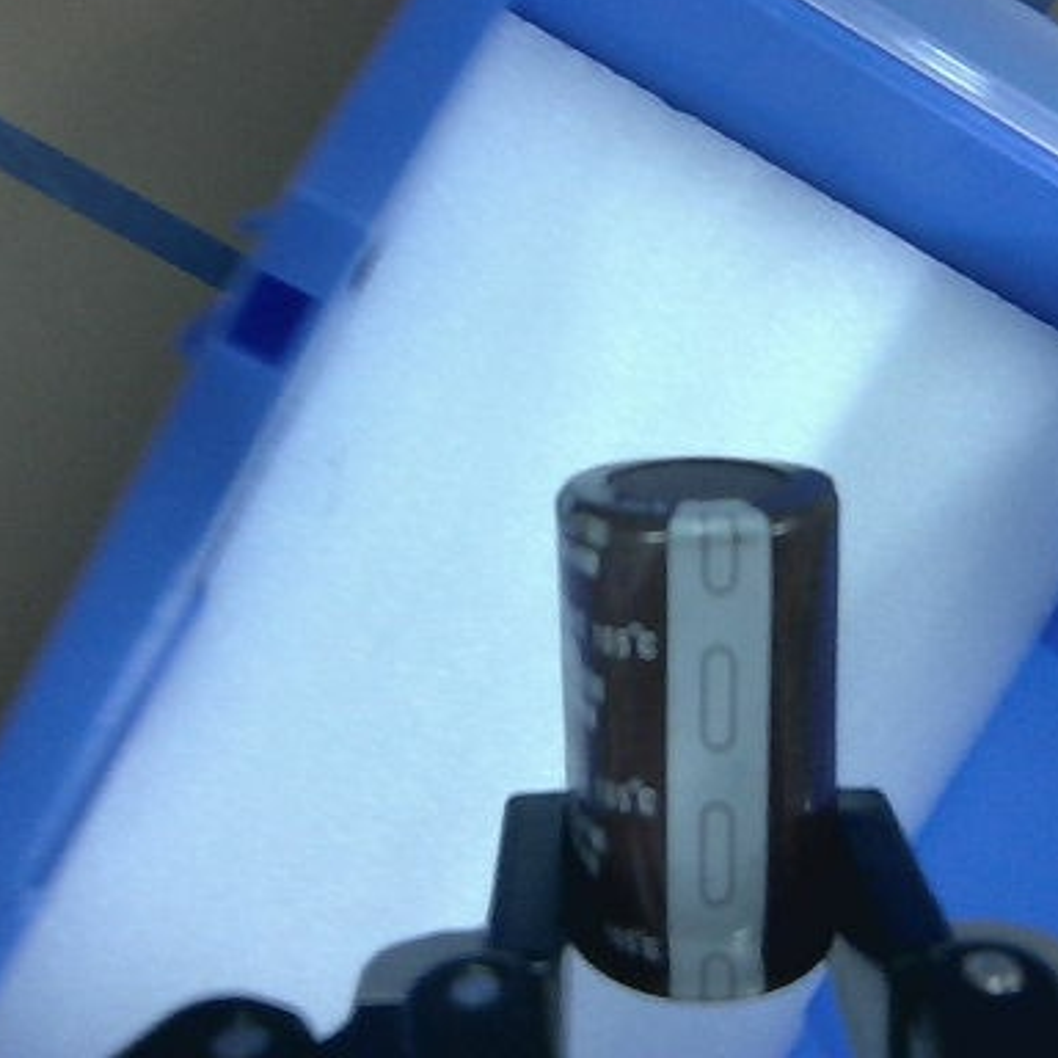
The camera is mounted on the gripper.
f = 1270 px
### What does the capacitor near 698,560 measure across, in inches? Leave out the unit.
1

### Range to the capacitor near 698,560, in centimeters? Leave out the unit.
12

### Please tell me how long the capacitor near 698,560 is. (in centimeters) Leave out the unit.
5

